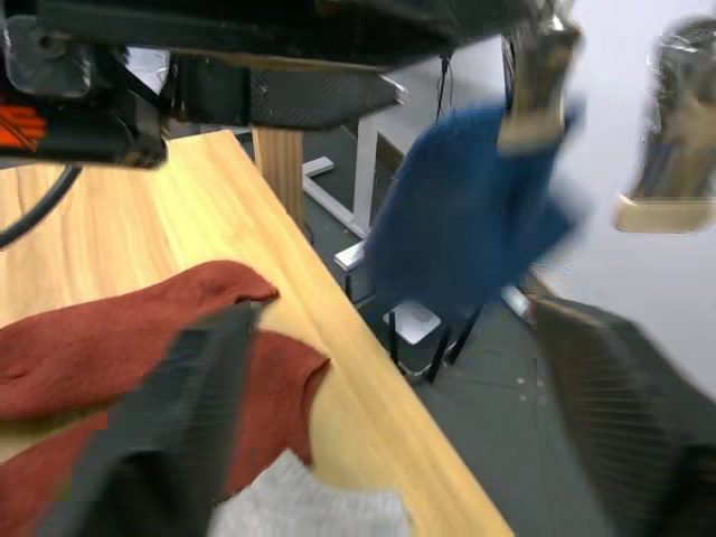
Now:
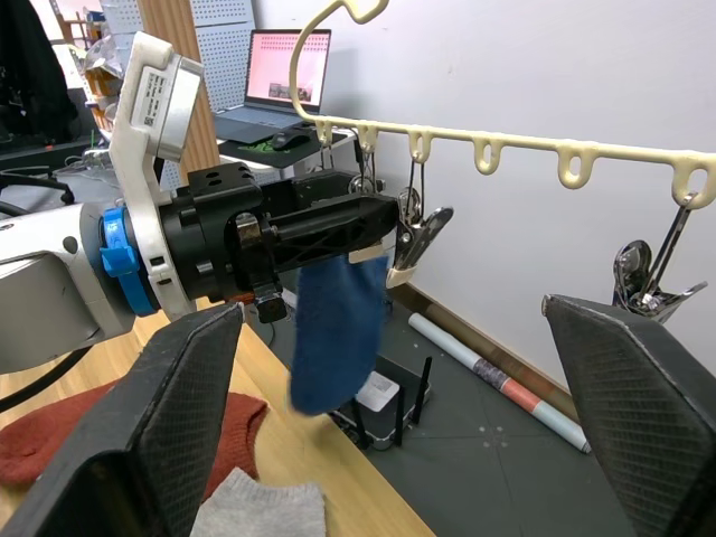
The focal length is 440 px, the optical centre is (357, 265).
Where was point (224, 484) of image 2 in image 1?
[269, 473]
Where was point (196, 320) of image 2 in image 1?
on the gripper
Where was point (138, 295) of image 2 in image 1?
moved
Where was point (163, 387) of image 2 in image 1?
on the gripper
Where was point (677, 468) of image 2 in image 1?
on the gripper
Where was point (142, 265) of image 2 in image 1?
moved
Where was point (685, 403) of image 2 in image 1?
on the gripper
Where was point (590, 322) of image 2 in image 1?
on the gripper
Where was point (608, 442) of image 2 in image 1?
on the gripper
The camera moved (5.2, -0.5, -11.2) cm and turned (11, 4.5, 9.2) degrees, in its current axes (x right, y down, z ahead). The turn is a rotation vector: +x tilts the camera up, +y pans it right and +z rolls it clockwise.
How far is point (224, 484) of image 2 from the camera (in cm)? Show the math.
Match in image 1: (269, 473)
Lens distortion: small
Without the rotation = (269, 473) rotated by (-11, -4.5, -9.2) degrees = (266, 610)
Parallax in y = 610 - 484 = 126 px
Pixels from centre = 610 - 265 = 345 px
Depth = (focal length × move down - pixels from centre × move ahead) / parallax = (440 × (-0.5) - 345 × (-11.2)) / 126 = (-220 - (-3864)) / 126 = 3644 / 126 = 28.9 cm
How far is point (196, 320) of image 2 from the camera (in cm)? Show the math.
Match in image 1: it moves with the camera, so can't triangulate
Depth ≈ 8.6 cm
